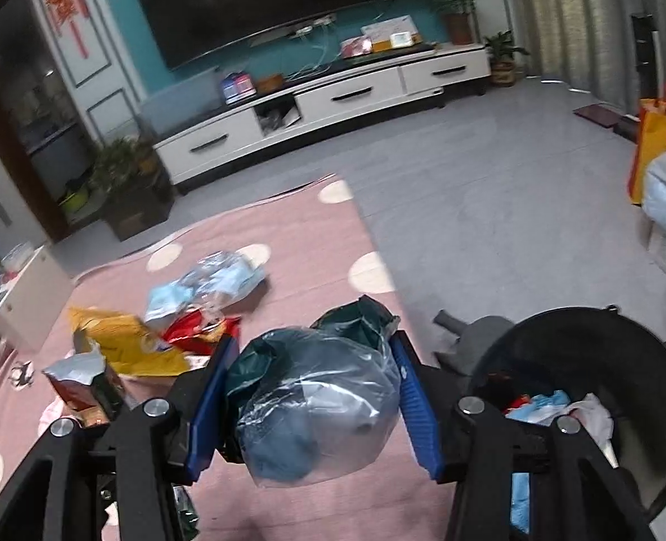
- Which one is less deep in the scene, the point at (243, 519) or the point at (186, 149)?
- the point at (243, 519)
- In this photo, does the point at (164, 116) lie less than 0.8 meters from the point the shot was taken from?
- no
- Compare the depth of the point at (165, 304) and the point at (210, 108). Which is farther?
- the point at (210, 108)
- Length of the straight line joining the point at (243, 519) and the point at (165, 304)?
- 0.25 meters
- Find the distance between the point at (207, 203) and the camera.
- 1.73 meters
